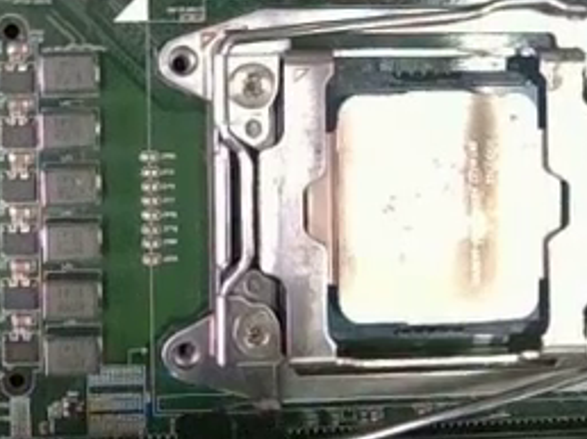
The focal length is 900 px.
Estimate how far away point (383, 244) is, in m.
0.169
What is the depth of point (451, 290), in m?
0.170
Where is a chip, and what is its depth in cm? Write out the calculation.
Location: (431, 212)
Edge pixels: (445, 89), (445, 326)
Apparent size = 326 - 89 = 237 px
Real size ≈ 4.5 cm
Distance = focal length * real size / apparent size = 900 * 4.5 / 237 = 17.1 cm
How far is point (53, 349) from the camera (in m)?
0.166
